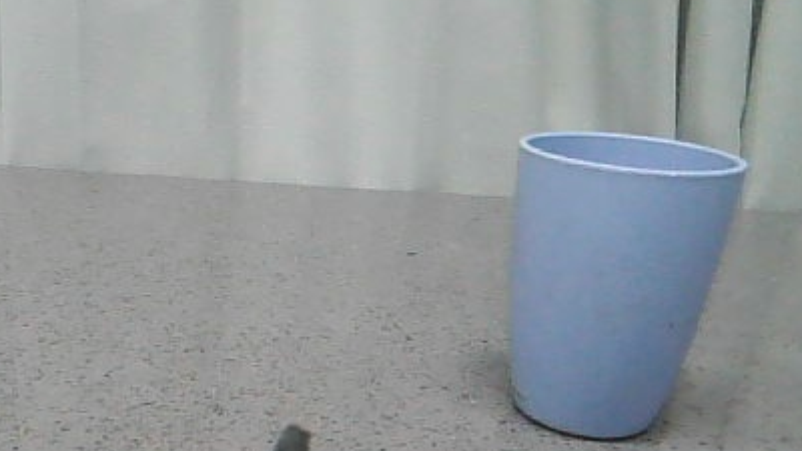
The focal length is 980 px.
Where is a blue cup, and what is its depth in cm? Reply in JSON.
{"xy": [620, 281], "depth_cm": 34.0}
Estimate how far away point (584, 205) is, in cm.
33.5
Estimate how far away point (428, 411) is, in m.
0.391
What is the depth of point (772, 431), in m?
0.392
